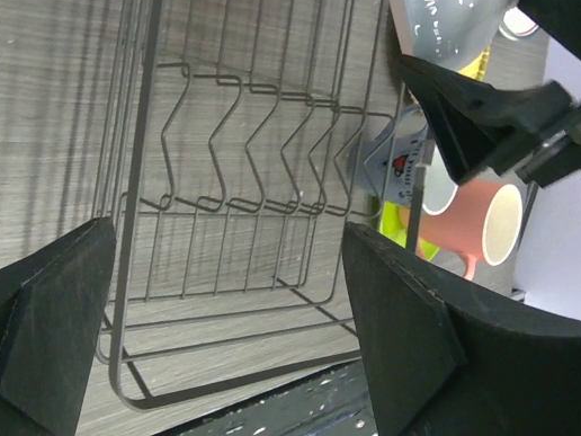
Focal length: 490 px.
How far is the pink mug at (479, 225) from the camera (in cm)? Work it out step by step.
Actual span ≈ 9.4 cm
Edges: (447, 249), (521, 195)
Apparent span = √((521 - 447)² + (249 - 195)²) = 92 px
Distance = focal length · actual span / apparent span = 490 · 9.4 / 92 = 50.1 cm
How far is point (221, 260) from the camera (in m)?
0.404
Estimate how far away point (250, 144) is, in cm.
40.7
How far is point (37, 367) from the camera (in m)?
0.092
